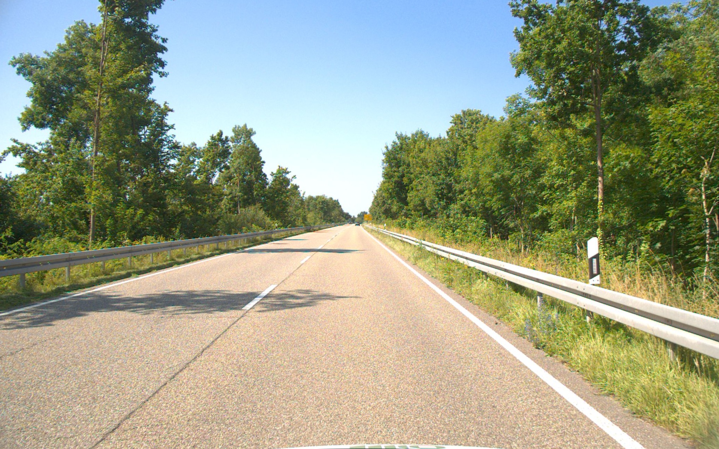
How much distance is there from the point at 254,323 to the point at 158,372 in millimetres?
2876

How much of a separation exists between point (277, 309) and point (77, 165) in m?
28.5

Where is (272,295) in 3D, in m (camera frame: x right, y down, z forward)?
(-1.93, 1.47, 12.53)

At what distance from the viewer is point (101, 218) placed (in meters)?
33.8

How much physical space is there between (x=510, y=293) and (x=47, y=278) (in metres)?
12.0

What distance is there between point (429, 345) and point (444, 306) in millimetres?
3500

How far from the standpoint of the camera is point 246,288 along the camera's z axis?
44.9 ft

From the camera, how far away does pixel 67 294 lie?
12.4m

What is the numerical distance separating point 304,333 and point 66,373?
3.08 m

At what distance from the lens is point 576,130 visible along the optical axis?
2070 centimetres

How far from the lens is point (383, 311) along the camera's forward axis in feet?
34.0

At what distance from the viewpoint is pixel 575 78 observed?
17588 mm

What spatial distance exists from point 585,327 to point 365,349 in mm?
2645

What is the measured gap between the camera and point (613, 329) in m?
7.03

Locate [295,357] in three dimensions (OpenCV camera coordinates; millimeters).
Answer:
(-791, 1463, 6813)

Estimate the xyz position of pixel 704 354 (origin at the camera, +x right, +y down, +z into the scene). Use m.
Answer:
(2.94, 1.10, 5.25)

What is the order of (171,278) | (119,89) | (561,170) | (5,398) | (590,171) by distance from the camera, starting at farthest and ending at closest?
(119,89) > (561,170) > (590,171) > (171,278) > (5,398)

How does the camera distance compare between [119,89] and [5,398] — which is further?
[119,89]

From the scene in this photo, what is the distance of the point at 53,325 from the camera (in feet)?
29.0

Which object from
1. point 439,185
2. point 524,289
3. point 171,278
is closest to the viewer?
point 524,289

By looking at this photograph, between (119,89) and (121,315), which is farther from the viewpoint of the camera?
(119,89)

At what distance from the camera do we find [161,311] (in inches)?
405
